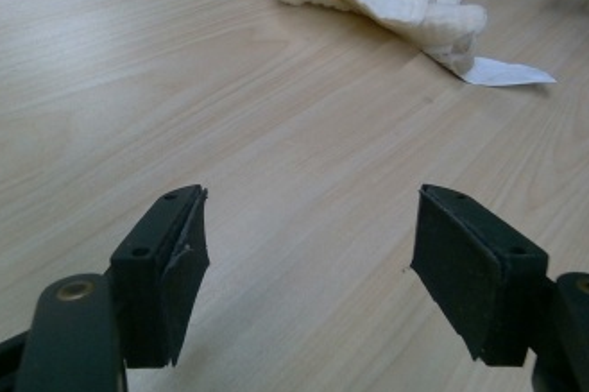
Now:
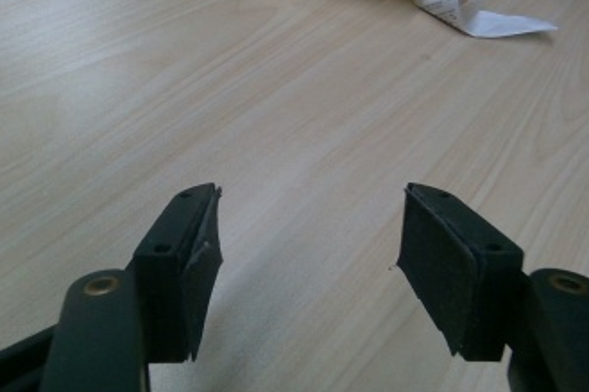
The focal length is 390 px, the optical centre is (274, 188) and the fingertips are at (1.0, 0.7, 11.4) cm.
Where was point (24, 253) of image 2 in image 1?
[28, 267]
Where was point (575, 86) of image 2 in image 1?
[568, 139]
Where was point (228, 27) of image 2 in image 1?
[240, 57]
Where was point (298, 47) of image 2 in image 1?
[306, 81]
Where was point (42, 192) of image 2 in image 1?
[50, 207]
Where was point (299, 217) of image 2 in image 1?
[298, 250]
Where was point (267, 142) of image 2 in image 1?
[271, 173]
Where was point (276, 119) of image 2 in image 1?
[281, 151]
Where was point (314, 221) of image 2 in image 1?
[312, 254]
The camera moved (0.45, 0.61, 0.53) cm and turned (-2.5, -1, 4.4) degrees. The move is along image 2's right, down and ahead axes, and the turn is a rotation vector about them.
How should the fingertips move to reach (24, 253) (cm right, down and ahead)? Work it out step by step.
Match in image 1: (28, 267)
Lens distortion: small
Without the rotation = (28, 267) rotated by (2.5, 1, -4.4) degrees = (45, 267)
Parallax in x = 45 − 24 = 21 px
Pixels from centre = 45 − 274 = -229 px
Depth = (focal length × move right − pixels from centre × move ahead) ÷ parallax = (390 × 0.45 − (-229) × 0.53) ÷ 21 = (175.5 − (-121.37)) ÷ 21 = 296.87 ÷ 21 = 14.1 cm
Right of the camera = (x − centre x) × depth ÷ focal length = (24 − 274) × 14.1 ÷ 390 = -9.0 cm
Down from the camera = (y − centre y) × depth ÷ focal length = (253 − 188) × 14.1 ÷ 390 = 2.4 cm
From the fingertips = (right, down, depth) − fingertips = (-9.0, 2.4, 14.1) − (1.0, 0.7, 11.4) = (-10.0, 1.7, 2.7) cm
If I closed now, would that point be between the fingertips? no
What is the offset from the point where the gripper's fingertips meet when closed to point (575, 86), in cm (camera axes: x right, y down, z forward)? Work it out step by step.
Match in image 1: (568, 139)
Lens distortion: small
Without the rotation = (568, 139) rotated by (2.5, 1, -4.4) degrees = (576, 98)
Parallax in y = 98 − 86 = 12 px
Pixels from centre = 98 − 188 = -90 px
Depth = (focal length × move down − pixels from centre × move ahead) ÷ parallax = (390 × 0.61 − (-90) × 0.53) ÷ 12 = (237.9 − (-47.7)) ÷ 12 = 285.6 ÷ 12 = 23.8 cm
Right of the camera ≈ 18.6 cm
Down from the camera ≈ -6.3 cm
From the fingertips = (right, down, depth) − fingertips = (18.6, -6.3, 23.8) − (1.0, 0.7, 11.4) = (17.6, -7.0, 12.4) cm
If I closed now, would that point be between the fingertips? no
